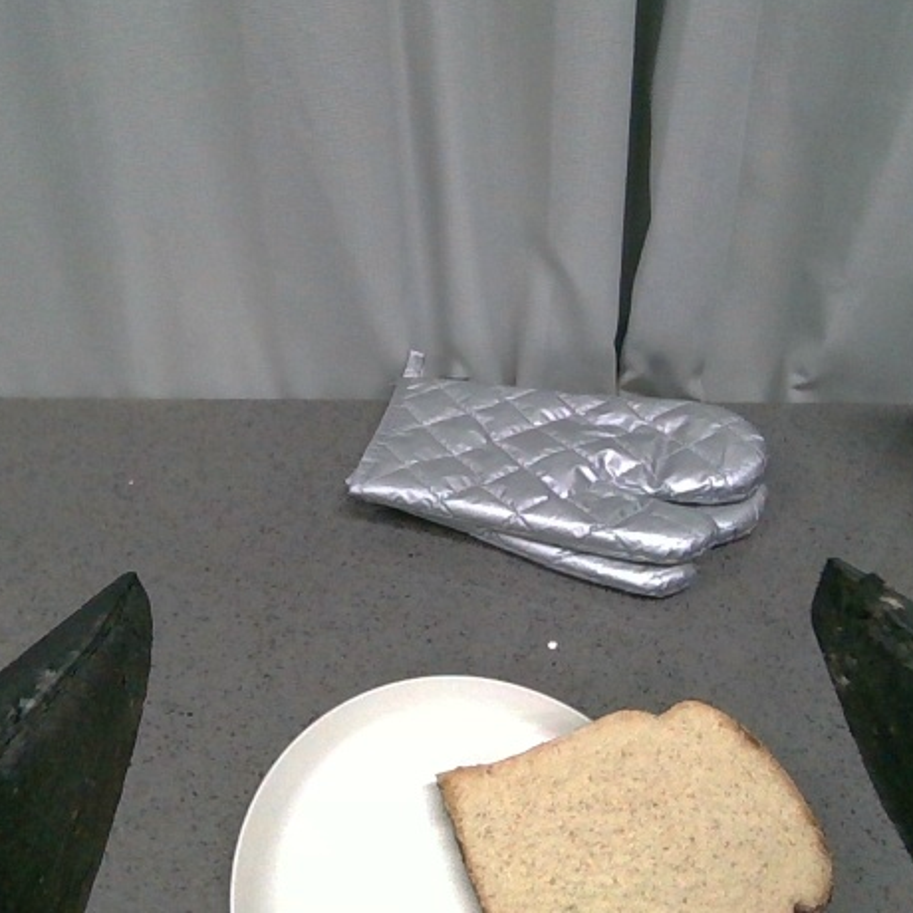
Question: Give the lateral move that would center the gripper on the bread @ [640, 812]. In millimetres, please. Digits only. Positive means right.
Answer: 89

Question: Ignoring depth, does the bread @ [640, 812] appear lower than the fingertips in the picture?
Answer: yes

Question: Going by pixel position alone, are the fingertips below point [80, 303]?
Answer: yes

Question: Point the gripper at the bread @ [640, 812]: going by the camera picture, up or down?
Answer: down

